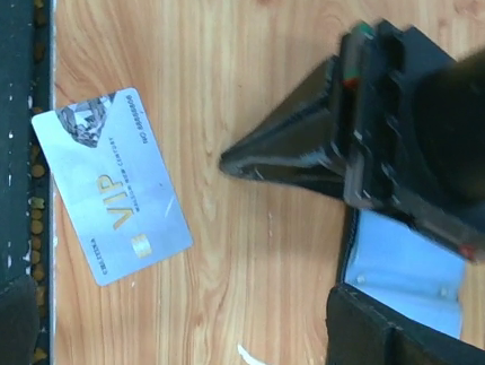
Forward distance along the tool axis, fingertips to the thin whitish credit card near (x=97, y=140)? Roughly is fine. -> Around 10 cm to go.
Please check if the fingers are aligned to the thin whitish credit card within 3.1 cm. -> No.
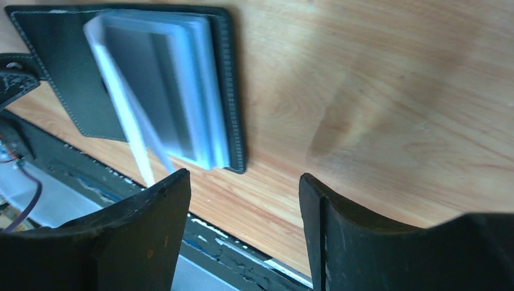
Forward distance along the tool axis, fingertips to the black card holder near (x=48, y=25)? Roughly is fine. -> Around 8 cm to go.
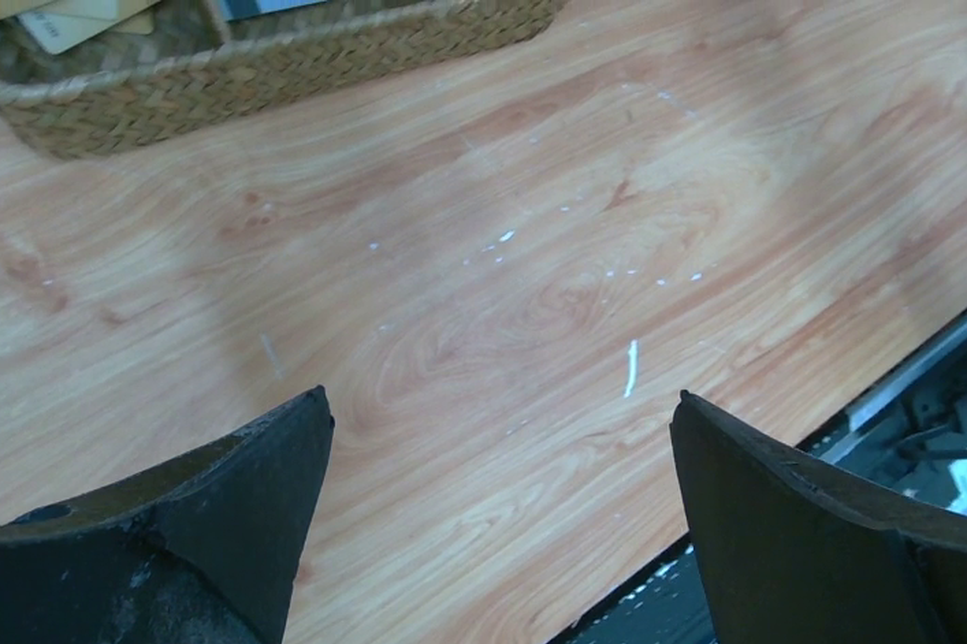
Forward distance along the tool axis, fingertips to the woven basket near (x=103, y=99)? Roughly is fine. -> Around 11 cm to go.
